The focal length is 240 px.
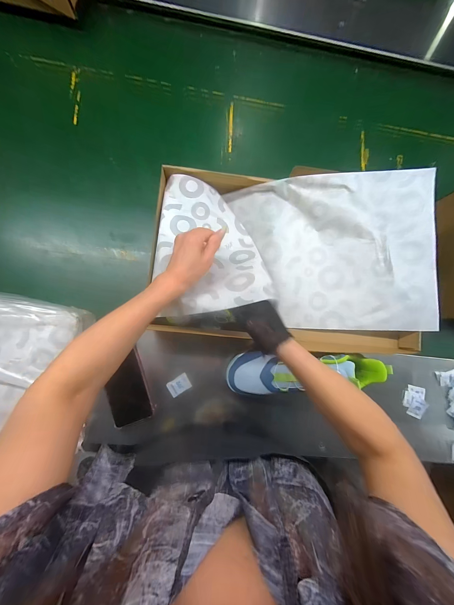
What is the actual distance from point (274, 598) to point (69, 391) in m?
0.237

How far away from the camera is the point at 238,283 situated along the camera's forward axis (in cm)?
37.2

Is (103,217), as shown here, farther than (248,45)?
No

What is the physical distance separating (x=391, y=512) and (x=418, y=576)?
42mm

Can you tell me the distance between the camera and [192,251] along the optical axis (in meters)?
0.350

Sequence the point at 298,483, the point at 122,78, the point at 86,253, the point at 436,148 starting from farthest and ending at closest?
the point at 436,148, the point at 122,78, the point at 86,253, the point at 298,483

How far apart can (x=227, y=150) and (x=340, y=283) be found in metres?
0.437

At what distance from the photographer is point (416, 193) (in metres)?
0.437

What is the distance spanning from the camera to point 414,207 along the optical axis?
1.439 ft

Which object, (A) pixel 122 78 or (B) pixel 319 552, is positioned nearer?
(B) pixel 319 552

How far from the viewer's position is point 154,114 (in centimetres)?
60.5

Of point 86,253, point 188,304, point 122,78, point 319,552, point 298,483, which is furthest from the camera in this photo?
point 122,78

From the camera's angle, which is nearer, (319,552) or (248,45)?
(319,552)

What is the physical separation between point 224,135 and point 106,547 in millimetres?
738

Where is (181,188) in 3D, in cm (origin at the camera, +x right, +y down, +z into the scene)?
(-8.9, -22.1, 46.2)

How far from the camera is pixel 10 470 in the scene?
18.9cm

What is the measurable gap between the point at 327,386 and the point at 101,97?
31.50 inches

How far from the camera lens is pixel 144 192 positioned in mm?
567

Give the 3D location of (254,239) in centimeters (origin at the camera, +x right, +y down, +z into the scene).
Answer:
(5.7, -13.0, 49.1)

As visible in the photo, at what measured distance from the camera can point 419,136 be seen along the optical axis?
66.3cm

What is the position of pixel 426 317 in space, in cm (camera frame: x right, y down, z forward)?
(35.9, 2.7, 42.6)

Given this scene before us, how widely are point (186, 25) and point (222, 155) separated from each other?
36.8 cm

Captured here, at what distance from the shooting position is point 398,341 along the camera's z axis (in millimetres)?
464
